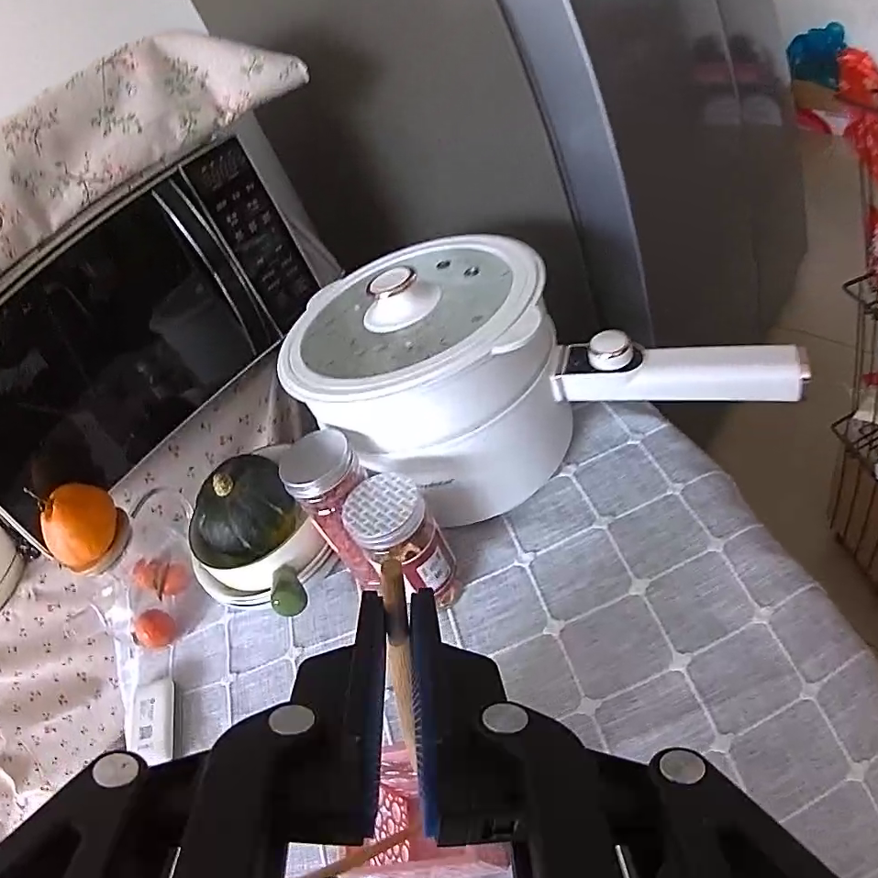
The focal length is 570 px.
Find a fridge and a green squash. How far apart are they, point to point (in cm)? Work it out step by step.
Fridge: pixel (547, 57), depth ≈ 39.5 cm
Green squash: pixel (247, 513), depth ≈ 49.5 cm
Gap in the image plane ≈ 49.1 cm
Depth gap = 49.5 − 39.5 = 10.0 cm
Total distance = √(gap in the image plane² + depth gap²) = √(49.1² + 10.0²) = 50.1 cm
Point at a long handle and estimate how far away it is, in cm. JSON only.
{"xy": [705, 372], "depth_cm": 37.7}
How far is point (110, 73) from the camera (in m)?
0.392
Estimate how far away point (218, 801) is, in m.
0.061
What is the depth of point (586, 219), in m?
0.517
